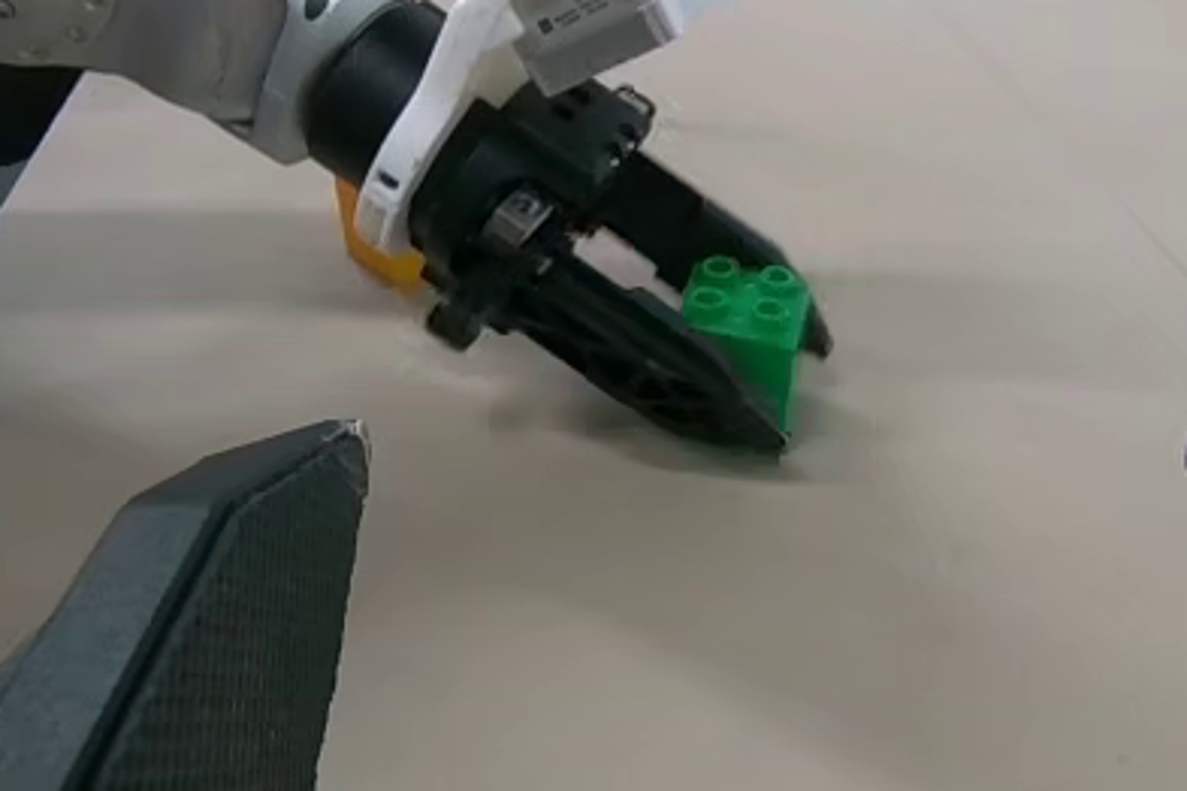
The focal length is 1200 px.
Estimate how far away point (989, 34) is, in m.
0.555
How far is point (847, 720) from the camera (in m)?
0.227
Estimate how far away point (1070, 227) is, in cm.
39.7
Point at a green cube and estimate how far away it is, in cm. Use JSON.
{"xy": [753, 312], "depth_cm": 28.2}
